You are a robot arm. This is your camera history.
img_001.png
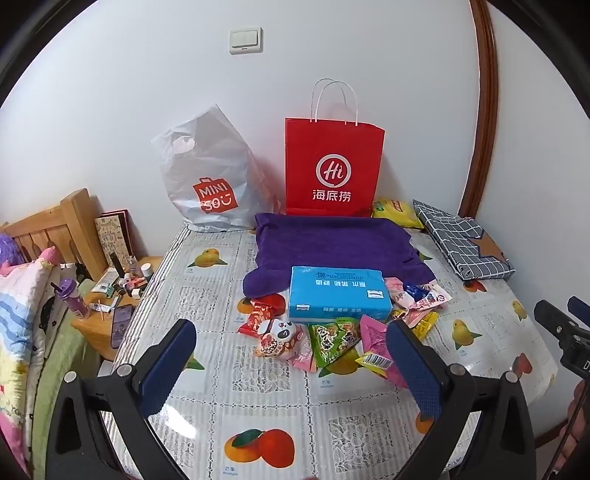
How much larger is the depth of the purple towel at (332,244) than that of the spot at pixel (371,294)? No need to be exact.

~20 centimeters

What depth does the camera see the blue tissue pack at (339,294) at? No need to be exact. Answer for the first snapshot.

~33 centimeters

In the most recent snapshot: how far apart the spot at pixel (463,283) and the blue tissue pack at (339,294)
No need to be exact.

~35 centimeters

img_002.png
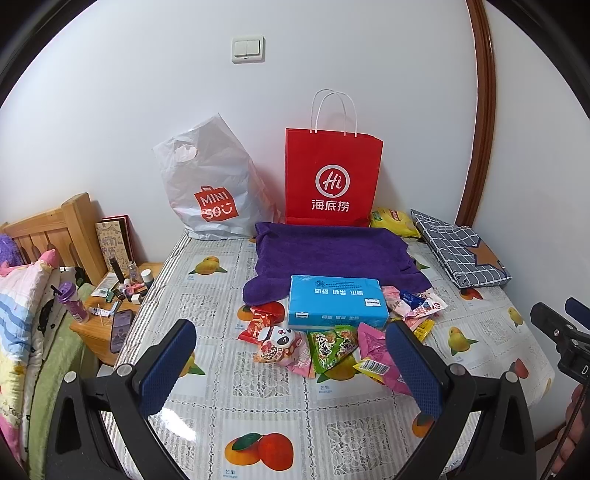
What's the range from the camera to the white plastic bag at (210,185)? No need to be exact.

~47 centimeters

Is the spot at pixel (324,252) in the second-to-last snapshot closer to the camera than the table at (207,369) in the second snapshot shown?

No

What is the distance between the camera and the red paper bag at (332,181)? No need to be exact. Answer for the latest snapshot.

~52 centimeters

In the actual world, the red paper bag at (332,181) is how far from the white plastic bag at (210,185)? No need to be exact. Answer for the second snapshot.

~29 centimeters

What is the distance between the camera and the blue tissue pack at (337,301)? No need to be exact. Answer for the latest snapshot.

~33 centimeters

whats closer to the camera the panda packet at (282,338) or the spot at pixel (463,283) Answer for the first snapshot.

The panda packet at (282,338)

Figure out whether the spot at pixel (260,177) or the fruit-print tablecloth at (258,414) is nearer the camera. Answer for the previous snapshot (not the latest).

The fruit-print tablecloth at (258,414)

